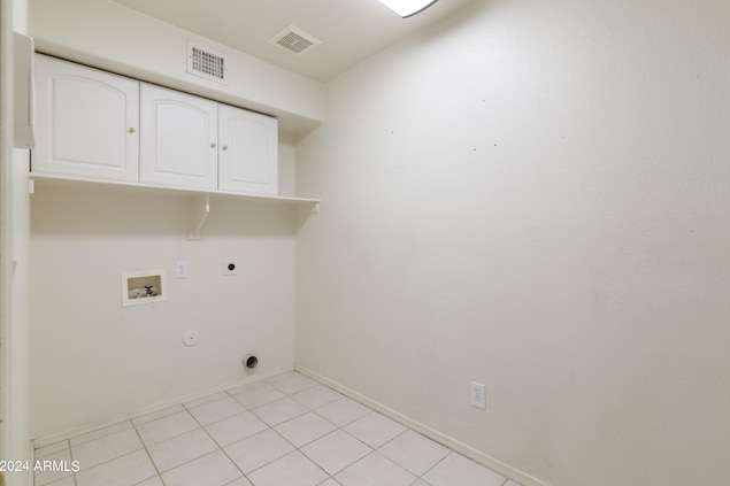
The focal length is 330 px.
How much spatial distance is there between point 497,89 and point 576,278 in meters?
1.00

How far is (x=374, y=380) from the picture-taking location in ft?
7.69

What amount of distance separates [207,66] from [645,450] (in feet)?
9.80

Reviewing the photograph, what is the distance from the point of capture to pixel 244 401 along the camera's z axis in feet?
7.89

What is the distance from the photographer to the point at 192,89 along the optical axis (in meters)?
2.17

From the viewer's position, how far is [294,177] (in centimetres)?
308

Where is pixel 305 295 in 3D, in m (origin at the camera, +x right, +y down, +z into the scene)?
(-0.53, 0.46, 2.93)

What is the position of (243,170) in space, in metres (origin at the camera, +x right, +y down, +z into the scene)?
(-0.90, -0.53, 2.46)

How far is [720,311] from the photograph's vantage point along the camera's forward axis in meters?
1.16

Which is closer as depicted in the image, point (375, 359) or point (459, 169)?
point (459, 169)

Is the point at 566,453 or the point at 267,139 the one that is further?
the point at 267,139

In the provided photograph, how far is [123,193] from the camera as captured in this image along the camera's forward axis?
212cm

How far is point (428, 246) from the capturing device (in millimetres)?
2005

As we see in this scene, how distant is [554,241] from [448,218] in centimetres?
56

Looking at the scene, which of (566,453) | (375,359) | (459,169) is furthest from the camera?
(375,359)

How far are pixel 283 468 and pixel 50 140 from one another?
6.77 feet

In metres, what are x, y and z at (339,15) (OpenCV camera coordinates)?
(-0.15, -1.30, 1.92)

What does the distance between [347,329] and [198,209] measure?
4.57ft

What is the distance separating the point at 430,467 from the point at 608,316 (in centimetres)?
114

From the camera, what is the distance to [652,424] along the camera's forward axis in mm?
1274

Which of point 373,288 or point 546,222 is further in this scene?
point 373,288

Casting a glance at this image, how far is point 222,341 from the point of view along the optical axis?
8.49ft

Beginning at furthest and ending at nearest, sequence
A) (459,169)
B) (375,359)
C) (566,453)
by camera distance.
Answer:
(375,359) > (459,169) > (566,453)
